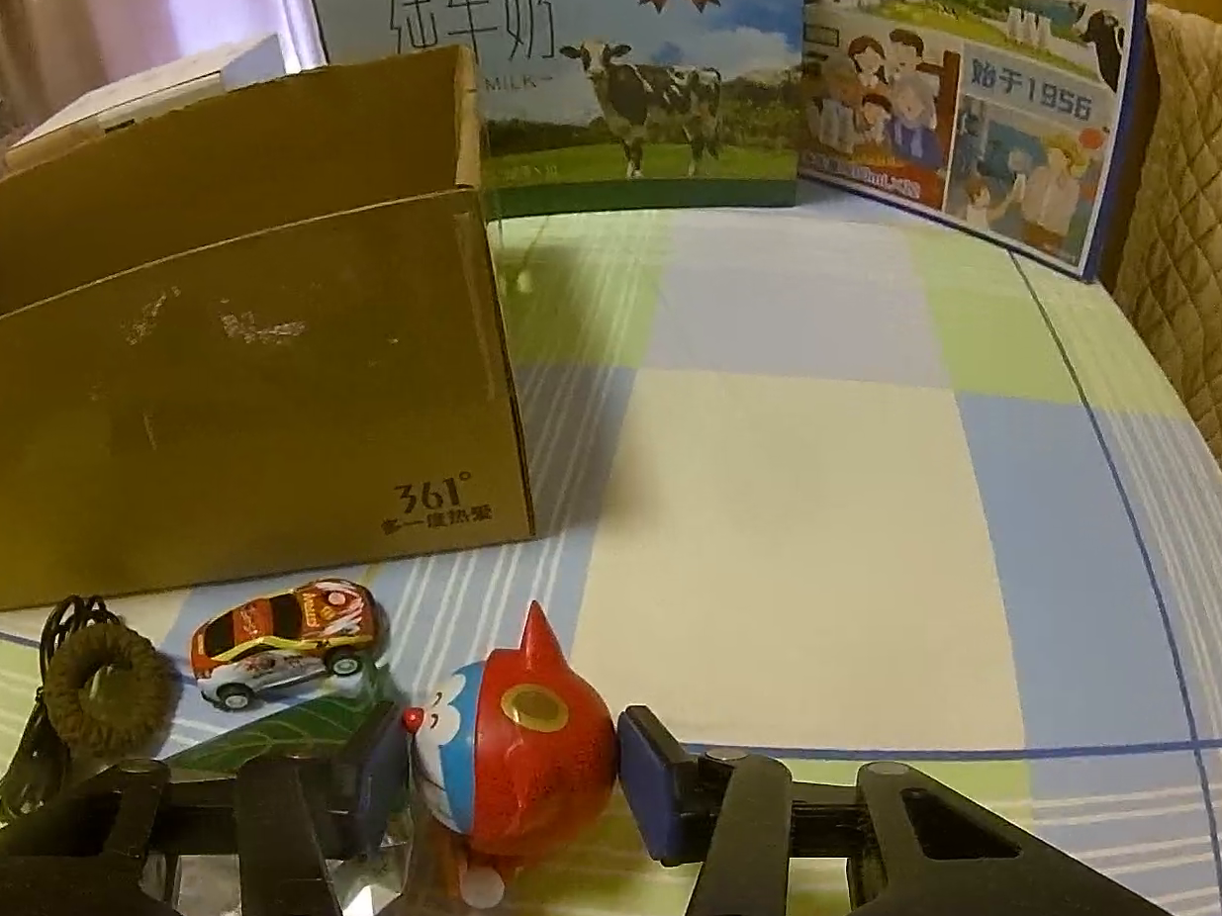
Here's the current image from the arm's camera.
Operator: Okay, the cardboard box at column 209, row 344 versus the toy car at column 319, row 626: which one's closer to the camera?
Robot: The cardboard box is the nearer one.
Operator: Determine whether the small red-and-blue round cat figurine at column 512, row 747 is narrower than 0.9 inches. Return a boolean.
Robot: false
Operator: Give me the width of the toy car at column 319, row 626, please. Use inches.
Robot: Somewhere near 1.1 inches.
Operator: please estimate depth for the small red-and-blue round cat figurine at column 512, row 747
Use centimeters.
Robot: I'd say 12.3 centimeters.
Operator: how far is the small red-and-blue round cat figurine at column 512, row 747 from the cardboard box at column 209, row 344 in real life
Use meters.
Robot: The distance is about 0.133 meters.
